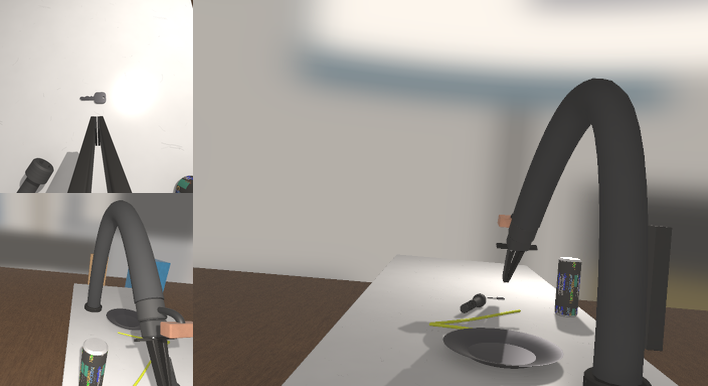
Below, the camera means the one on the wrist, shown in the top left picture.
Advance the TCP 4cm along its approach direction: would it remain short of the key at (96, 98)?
yes
